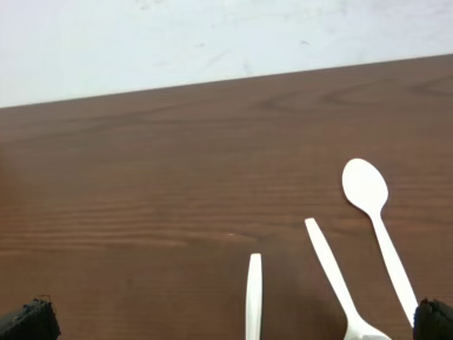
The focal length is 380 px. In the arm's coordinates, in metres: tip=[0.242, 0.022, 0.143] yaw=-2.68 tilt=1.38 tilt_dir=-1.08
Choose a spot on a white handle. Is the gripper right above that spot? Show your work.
White handle: pixel (401, 285)
Where the gripper would land: below the image
Gap right in the image: about 0.100 m
Gap up in the image: about 0.119 m
Image right, in the arm's axes = (cos(yaw), sin(yaw)) = (cos(-2.68), sin(-2.68)) = (-0.895, -0.445)
Image up, in the arm's axes = (-sin(yaw), cos(yaw)) = (0.445, -0.895)
Move = gap right * image right + gap up * image up = 0.100 * (-0.895, -0.445) + 0.119 * (0.445, -0.895) = (-0.037, -0.151) m
Goal = tip + move = (0.242, 0.022) + (-0.037, -0.151) = (0.205, -0.129) m
Distance to move = sqrt((-0.037)^2 + (-0.151)^2) = 0.155 m
Lined up (within 0.02 m)? 0.155 >= 0.02, so no
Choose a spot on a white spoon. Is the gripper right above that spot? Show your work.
White spoon: pixel (365, 187)
Where the gripper would land: below the image
Gap right in the image: about 0.103 m
Gap up in the image: about 0.222 m
Image right, in the arm's axes = (cos(yaw), sin(yaw)) = (cos(-2.68), sin(-2.68)) = (-0.895, -0.445)
Image up, in the arm's axes = (-sin(yaw), cos(yaw)) = (0.445, -0.895)
Move = gap right * image right + gap up * image up = 0.103 * (-0.895, -0.445) + 0.222 * (0.445, -0.895) = (0.007, -0.245) m
Goal = tip + move = (0.242, 0.022) + (0.007, -0.245) = (0.249, -0.223) m
Distance to move = sqrt(0.007^2 + (-0.245)^2) = 0.245 m
Lined up (within 0.02 m)? 0.245 >= 0.02, so no
